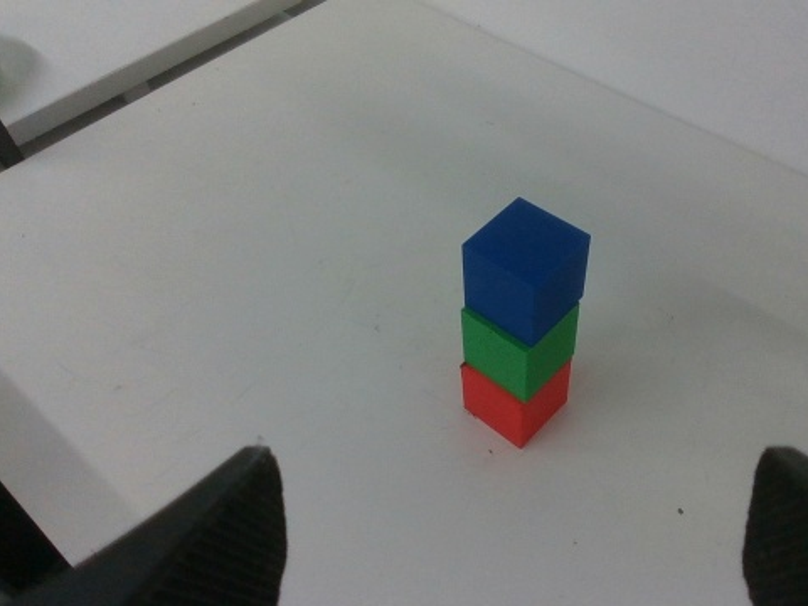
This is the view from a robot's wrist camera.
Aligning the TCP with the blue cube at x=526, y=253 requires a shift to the right.
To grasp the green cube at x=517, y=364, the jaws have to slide right.
